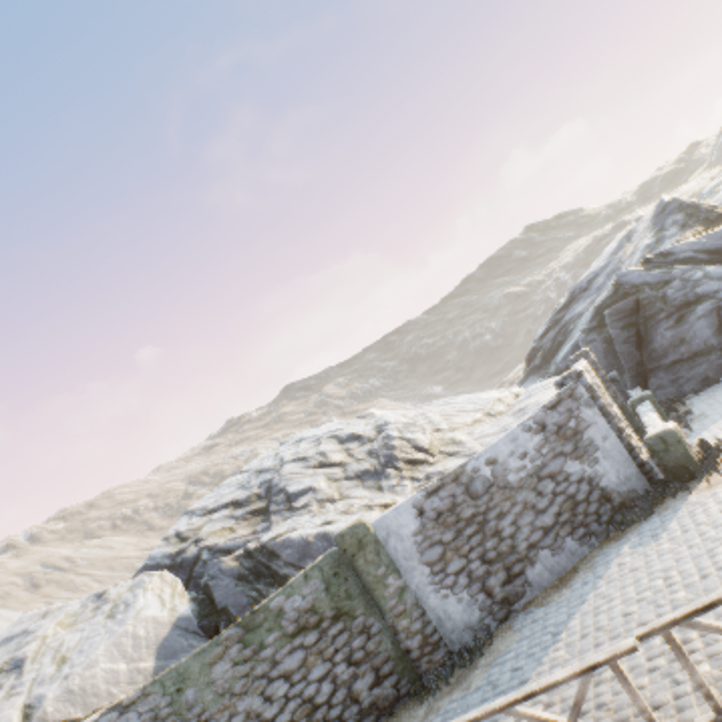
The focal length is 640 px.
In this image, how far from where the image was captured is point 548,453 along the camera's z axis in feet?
43.2

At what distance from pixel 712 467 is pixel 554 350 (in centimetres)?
2040

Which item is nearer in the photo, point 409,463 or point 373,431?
point 409,463

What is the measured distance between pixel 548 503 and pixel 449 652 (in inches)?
139

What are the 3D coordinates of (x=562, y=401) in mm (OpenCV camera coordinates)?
(4355, 901, 13519)

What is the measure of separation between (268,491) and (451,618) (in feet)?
34.0

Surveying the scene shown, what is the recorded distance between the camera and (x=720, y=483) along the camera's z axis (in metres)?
11.7

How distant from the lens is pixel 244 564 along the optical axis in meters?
15.1

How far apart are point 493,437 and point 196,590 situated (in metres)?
9.97

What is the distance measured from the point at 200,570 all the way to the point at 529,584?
1017 centimetres

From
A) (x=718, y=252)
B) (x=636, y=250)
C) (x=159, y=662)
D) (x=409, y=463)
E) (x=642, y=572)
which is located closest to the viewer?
(x=642, y=572)

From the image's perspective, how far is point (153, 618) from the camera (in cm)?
1461

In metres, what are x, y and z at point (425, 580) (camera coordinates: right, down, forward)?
(1.27, 4.22, 12.11)

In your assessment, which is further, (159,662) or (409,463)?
(409,463)

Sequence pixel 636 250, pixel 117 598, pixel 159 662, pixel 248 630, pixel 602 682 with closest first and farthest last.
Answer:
pixel 602 682, pixel 248 630, pixel 159 662, pixel 117 598, pixel 636 250

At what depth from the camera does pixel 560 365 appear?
26910 mm

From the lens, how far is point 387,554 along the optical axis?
39.5 ft

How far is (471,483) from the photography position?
12.8 meters

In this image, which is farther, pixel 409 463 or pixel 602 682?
pixel 409 463

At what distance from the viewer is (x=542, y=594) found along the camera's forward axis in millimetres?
12236

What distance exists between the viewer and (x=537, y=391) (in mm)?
24957

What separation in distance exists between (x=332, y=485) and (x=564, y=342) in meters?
16.4

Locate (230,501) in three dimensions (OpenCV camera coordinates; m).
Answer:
(-4.40, 4.91, 22.31)
